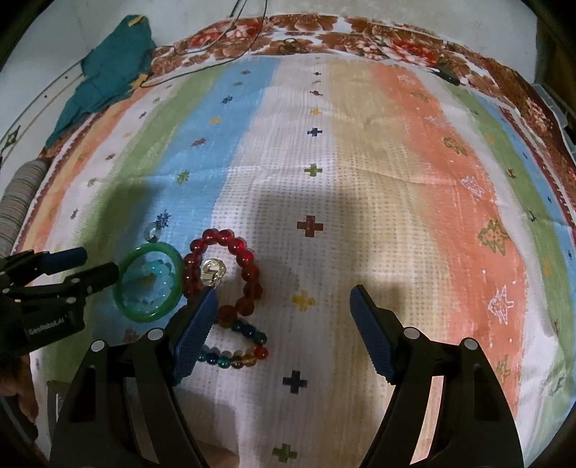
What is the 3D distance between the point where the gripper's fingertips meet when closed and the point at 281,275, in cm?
3.1

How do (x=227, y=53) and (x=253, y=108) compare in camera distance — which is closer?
(x=253, y=108)

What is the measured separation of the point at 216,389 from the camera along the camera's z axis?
12.2 cm

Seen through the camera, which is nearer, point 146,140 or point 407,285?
point 407,285

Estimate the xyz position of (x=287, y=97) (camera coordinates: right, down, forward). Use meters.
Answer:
(0.000, -0.204, 0.283)

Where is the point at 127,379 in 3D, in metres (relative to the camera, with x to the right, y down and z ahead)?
(-0.137, 0.124, 0.122)

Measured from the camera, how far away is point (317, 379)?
12.1 centimetres

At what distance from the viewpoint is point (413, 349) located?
6.3cm

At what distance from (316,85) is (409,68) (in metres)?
0.295

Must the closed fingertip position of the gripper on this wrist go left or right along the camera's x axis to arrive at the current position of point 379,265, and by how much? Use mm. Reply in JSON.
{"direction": "right", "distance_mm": 68}

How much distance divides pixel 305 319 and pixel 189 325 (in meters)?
0.085

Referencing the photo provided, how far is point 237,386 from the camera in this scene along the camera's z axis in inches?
4.83

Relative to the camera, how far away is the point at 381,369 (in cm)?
7.0

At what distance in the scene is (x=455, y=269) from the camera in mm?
146

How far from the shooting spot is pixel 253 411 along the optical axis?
11.3cm

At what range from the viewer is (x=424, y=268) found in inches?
5.88

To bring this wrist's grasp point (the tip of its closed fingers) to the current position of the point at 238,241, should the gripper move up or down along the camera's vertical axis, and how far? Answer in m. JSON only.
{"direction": "up", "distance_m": 0.032}

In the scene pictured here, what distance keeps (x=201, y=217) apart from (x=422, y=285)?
195 mm

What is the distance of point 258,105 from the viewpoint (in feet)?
0.913

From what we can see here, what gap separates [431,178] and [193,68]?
60.3 centimetres

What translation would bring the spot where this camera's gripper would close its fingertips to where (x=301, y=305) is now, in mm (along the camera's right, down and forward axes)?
(8, 11, 18)

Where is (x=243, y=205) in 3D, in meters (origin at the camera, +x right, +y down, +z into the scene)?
(-0.038, -0.026, 0.190)

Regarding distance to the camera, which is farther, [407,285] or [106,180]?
[106,180]

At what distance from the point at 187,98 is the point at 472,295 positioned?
1.641 feet

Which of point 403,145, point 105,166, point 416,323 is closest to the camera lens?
point 416,323

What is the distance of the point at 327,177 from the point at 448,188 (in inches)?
5.21

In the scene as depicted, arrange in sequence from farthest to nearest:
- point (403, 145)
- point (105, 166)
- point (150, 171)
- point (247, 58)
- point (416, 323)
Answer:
point (247, 58) > point (105, 166) > point (150, 171) > point (403, 145) > point (416, 323)
